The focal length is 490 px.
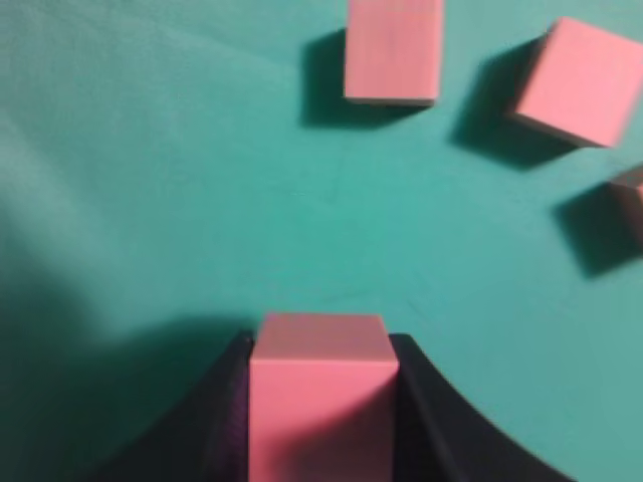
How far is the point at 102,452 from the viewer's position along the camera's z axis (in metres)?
0.237

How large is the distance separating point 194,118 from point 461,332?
142 mm

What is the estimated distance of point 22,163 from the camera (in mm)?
230

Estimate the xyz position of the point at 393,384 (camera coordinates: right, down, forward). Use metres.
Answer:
(0.014, 0.031, 0.096)

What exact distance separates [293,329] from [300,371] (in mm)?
17

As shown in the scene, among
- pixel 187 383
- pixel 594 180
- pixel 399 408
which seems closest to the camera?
pixel 399 408

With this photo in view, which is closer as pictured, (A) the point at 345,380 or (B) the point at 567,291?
(A) the point at 345,380

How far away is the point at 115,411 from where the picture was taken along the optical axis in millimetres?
233

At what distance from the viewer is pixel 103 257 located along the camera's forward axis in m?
0.222

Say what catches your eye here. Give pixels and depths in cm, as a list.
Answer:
- cube (319, 397): 9.7 cm

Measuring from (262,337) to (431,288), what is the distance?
108 mm

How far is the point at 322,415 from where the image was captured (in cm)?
9.8

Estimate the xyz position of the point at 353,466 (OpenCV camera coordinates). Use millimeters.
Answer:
(6, 48, 98)

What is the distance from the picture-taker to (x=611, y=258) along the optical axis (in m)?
0.186

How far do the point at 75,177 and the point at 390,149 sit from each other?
14.1cm

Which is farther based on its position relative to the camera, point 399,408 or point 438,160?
point 438,160

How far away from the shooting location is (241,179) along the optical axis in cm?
20.8

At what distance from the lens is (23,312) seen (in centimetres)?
23.2
